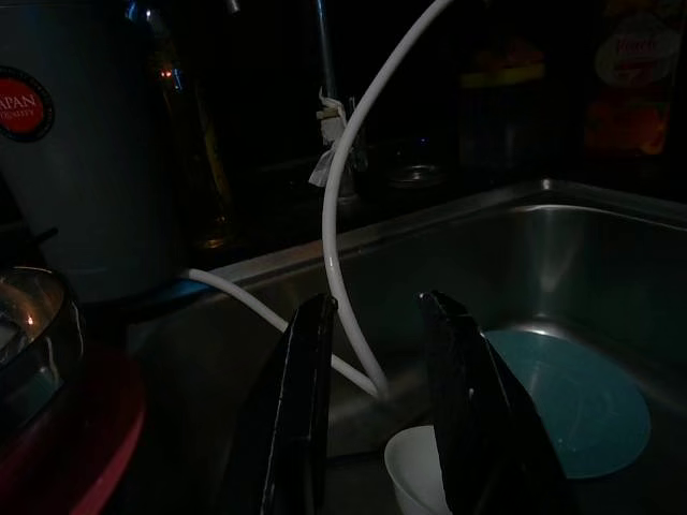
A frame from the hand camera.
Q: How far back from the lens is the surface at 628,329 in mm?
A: around 495 millimeters
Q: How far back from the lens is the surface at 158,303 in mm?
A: around 407 millimeters
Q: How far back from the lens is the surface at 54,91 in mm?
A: around 298 millimeters
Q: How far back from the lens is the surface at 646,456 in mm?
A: around 413 millimeters
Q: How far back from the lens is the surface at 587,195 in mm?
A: around 525 millimeters
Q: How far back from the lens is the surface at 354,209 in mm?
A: around 499 millimeters
